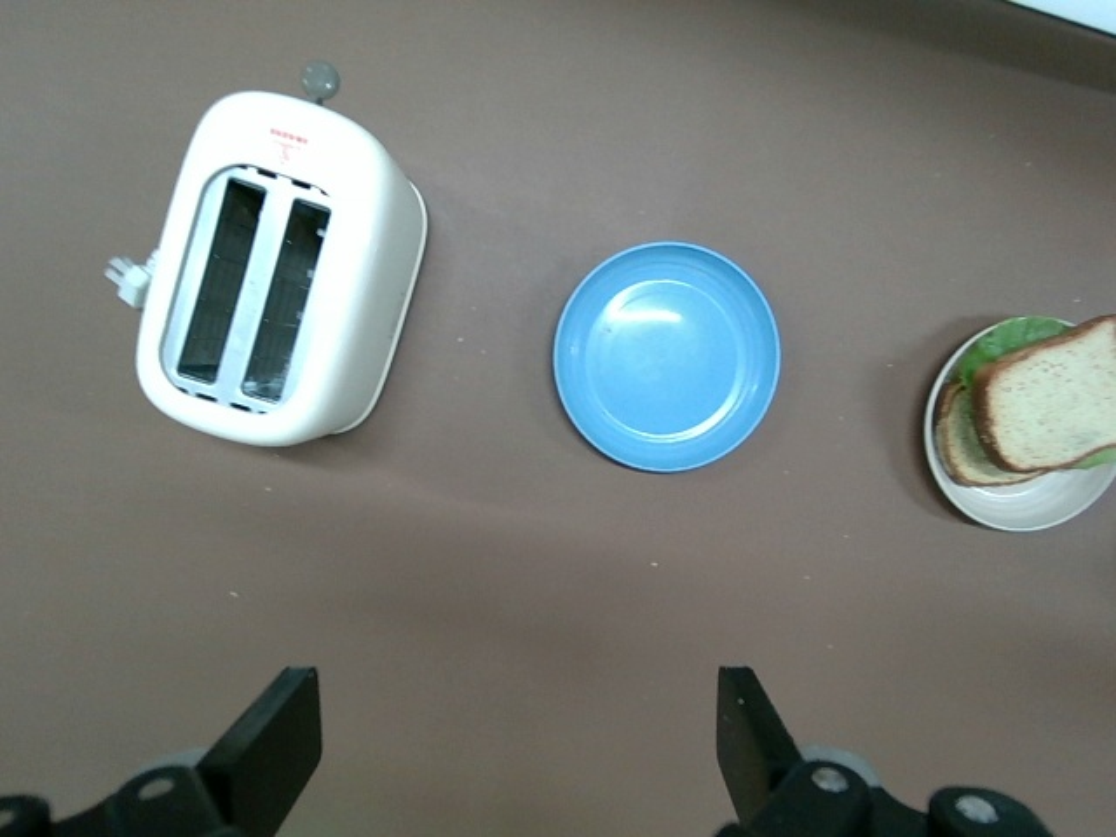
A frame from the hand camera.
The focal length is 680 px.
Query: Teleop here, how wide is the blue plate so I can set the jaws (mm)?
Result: 197 mm
